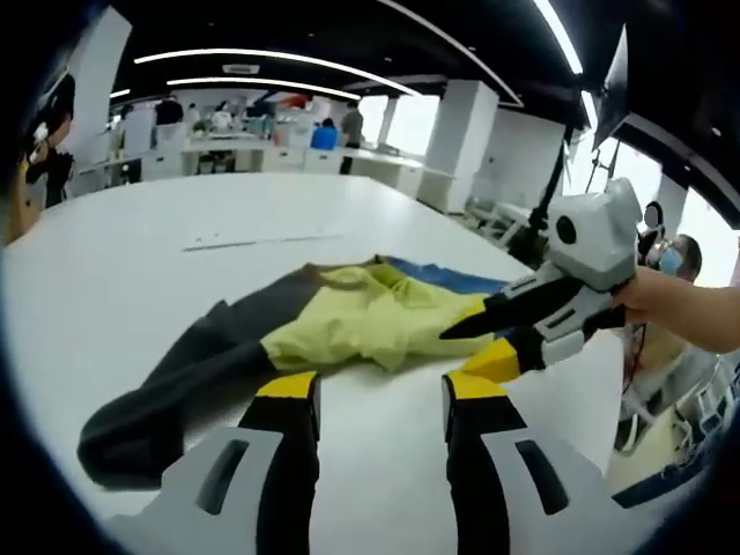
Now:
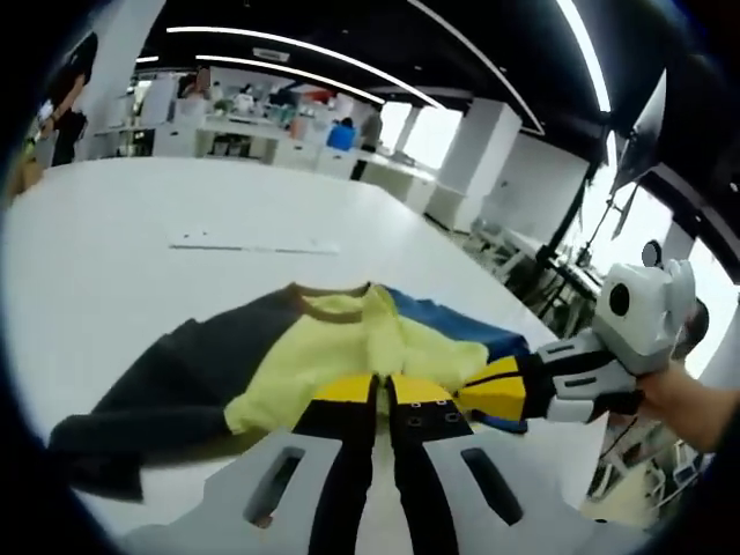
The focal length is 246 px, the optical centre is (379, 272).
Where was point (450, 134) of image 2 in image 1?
[430, 119]
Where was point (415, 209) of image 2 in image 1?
[407, 193]
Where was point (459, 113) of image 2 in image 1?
[436, 98]
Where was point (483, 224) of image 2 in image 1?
[476, 202]
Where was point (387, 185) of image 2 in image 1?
[376, 175]
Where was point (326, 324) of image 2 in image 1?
[344, 291]
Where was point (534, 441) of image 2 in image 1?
[555, 377]
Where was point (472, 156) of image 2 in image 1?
[455, 137]
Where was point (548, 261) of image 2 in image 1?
[542, 222]
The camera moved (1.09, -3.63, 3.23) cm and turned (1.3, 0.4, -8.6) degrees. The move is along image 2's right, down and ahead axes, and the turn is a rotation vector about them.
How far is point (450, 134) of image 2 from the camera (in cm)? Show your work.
Same point in image 1: (430, 119)
Lens distortion: too large to triangulate
Depth ~ 461.4 cm
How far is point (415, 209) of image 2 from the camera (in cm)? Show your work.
Same point in image 1: (407, 193)
Lens distortion: small
Without the rotation = (407, 193) rotated by (-1.3, -0.4, 8.6) degrees = (416, 204)
Disparity in y = 204 - 209 = -5 px, too small to triangulate
Depth ~ 311.8 cm
